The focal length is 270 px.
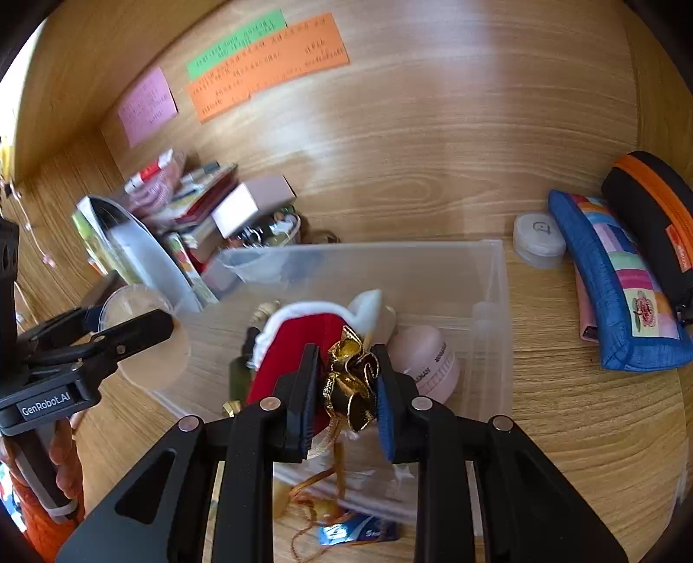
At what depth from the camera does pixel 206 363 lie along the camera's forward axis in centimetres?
25.7

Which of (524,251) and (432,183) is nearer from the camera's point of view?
(524,251)

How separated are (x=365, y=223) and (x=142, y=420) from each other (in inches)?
14.17

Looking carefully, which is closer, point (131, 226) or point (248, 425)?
point (248, 425)

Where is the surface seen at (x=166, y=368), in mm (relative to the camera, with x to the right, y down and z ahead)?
(-108, 49, 133)

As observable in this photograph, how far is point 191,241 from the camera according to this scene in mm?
274

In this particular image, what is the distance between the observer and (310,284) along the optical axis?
24.8 cm

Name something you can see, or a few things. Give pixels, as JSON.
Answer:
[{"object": "blue patchwork pouch", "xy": [615, 286]}, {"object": "red Santa-hat pouch", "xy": [299, 347]}]

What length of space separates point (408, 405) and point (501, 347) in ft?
0.198

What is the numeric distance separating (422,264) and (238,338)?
0.667 feet

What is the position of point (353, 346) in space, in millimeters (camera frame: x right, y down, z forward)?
(5, 25, 114)

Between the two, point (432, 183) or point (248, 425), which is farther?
point (432, 183)

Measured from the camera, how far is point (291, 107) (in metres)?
0.238

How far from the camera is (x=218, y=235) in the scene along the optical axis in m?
0.305

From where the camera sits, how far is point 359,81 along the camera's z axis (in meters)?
0.202

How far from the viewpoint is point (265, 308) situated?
26.8cm

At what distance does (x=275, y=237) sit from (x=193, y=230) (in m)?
0.100

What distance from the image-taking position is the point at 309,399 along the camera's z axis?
8.1cm
